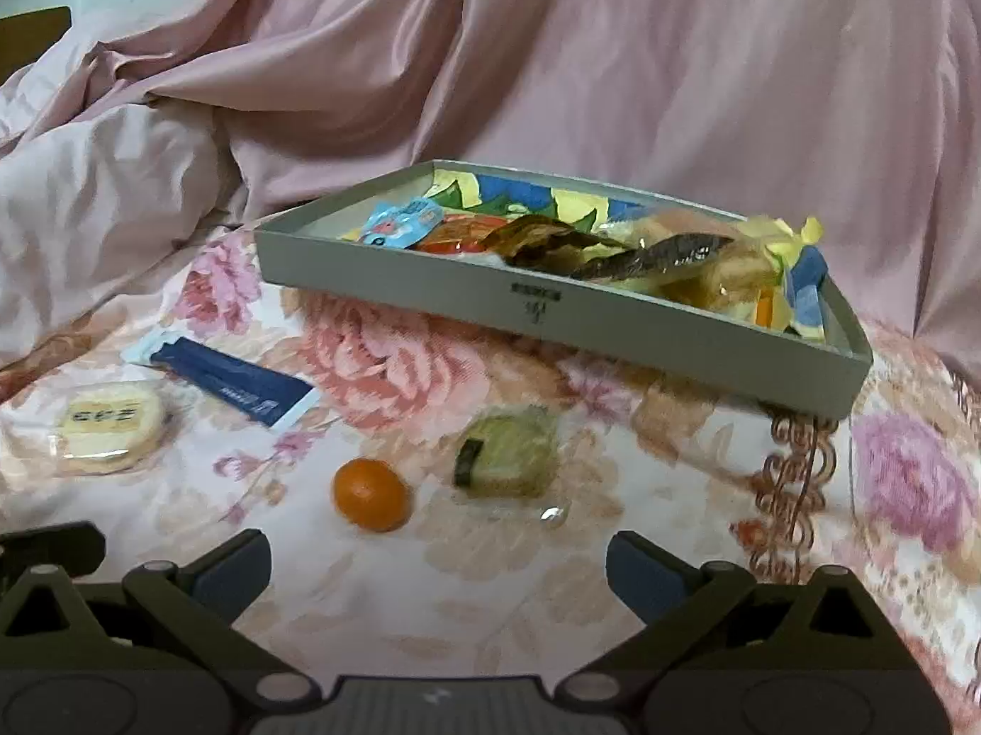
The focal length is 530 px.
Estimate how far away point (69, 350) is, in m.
0.364
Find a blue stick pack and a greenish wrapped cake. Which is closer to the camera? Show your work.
Blue stick pack: at (234, 377), depth ≈ 33.0 cm
Greenish wrapped cake: at (507, 455), depth ≈ 24.8 cm
Depths: 24.8 < 33.0
Closer to the camera: greenish wrapped cake
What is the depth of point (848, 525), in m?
0.204
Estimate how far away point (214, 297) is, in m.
0.385
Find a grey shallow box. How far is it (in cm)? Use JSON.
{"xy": [575, 314], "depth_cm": 23.1}
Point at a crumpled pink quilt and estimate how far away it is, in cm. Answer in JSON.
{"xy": [504, 44], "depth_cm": 47.0}
